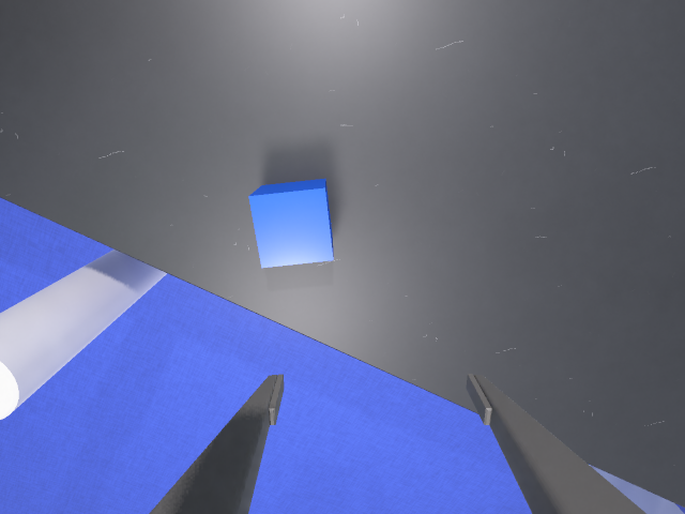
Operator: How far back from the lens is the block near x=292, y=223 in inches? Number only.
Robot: 11.5
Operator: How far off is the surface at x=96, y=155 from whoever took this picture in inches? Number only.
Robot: 12.9
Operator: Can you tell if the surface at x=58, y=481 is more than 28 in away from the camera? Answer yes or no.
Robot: Yes
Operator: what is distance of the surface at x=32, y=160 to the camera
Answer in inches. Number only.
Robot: 12.8
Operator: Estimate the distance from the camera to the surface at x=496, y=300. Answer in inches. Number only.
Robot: 15.0
